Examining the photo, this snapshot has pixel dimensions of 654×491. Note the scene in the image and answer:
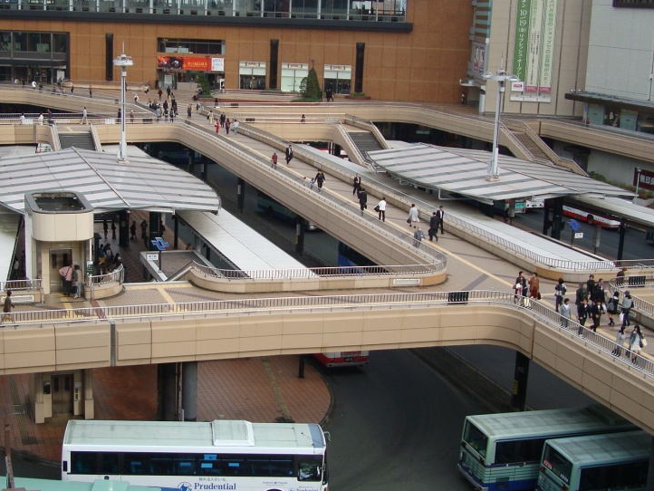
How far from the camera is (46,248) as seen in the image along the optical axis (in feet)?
95.6

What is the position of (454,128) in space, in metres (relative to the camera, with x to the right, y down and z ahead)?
(9.81, -9.05, 75.67)

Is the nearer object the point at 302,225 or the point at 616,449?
the point at 616,449

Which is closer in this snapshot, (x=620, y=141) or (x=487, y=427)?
(x=487, y=427)

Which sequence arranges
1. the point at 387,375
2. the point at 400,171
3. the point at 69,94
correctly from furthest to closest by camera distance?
the point at 69,94
the point at 400,171
the point at 387,375

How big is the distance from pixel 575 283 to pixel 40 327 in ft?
59.8

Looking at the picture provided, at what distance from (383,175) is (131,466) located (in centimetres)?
3162

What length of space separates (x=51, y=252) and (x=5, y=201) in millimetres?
9850

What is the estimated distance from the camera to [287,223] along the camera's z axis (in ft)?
191

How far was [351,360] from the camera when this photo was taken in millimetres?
35882

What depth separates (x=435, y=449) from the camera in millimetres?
30162

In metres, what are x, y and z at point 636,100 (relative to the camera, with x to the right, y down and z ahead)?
(20.44, -9.61, 65.32)

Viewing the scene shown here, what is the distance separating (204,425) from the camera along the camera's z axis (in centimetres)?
2596

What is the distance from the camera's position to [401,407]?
33.2m

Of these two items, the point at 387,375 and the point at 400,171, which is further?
the point at 400,171

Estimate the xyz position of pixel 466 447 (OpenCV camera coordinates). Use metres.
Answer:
(3.95, 5.73, 27.75)

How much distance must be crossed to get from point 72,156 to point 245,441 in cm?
2584

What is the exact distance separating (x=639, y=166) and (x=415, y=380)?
34009 millimetres

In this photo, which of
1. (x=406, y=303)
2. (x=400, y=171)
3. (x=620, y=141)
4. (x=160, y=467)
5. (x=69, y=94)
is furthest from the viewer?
(x=69, y=94)

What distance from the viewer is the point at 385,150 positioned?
53.9 m

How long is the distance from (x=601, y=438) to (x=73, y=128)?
4466cm

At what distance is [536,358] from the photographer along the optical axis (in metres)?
28.5

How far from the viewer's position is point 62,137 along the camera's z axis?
5908 cm
